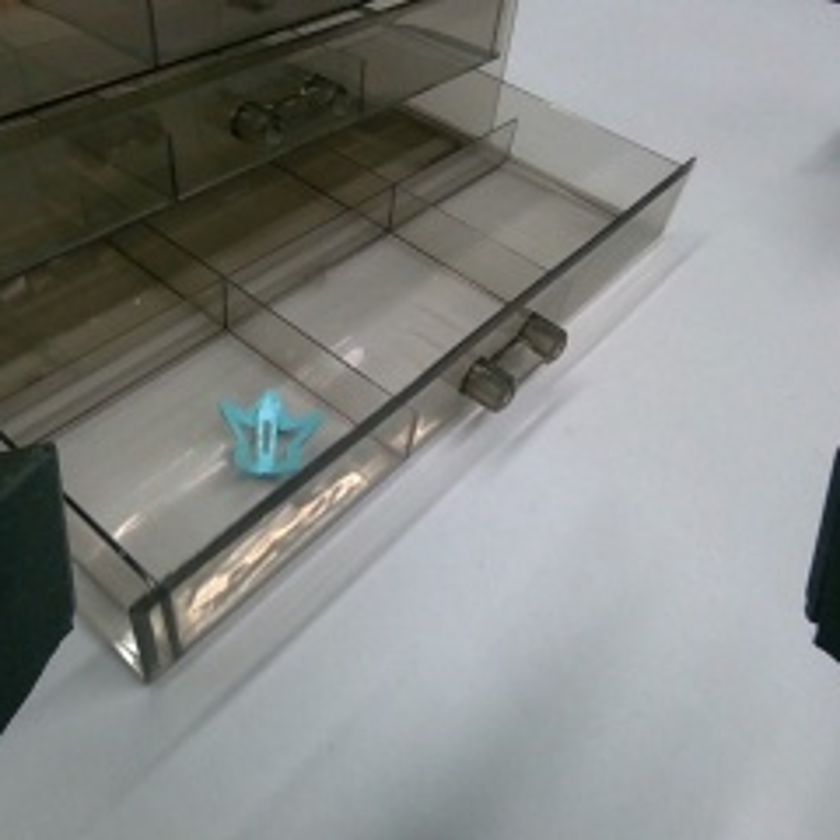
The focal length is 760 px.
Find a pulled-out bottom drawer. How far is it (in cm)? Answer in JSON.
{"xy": [239, 355], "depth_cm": 20.8}
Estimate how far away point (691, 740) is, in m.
0.147
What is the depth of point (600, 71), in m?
0.370
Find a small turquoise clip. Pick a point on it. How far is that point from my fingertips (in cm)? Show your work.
Where the fingertips would meet: at (440, 463), depth: about 11.2 cm
Small turquoise clip: at (271, 432), depth: about 18.6 cm
Ahead = object depth - fingertip depth = 18.6 - 11.2 = 7.4 cm
Right of the fingertips: about -3.4 cm
Down from the fingertips: about -0.3 cm
Distance = sqrt(ahead^2 + right^2 + down^2) = sqrt(7.4^2 + (-3.4)^2 + (-0.3)^2) = 8.1 cm
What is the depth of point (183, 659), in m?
0.149
